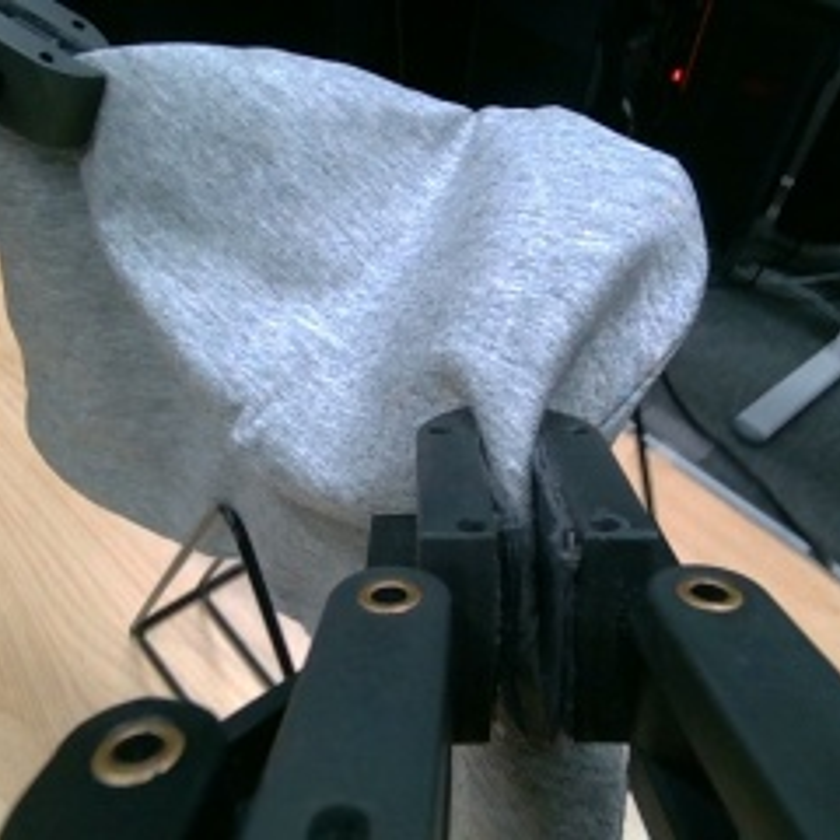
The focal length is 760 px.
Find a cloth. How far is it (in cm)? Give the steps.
Pixel: (327, 257)
Opposite edges: (266, 577), (370, 76)
Apparent size = sqrt((370 - 266)^2 + (577 - 76)^2) = 512 px
Physical size: about 11.9 cm
Distance = focal length * physical size / apparent size = 760 * 11.9 / 512 = 17.7 cm
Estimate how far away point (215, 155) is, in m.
0.176
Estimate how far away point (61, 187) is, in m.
0.185
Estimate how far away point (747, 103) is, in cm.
163.6
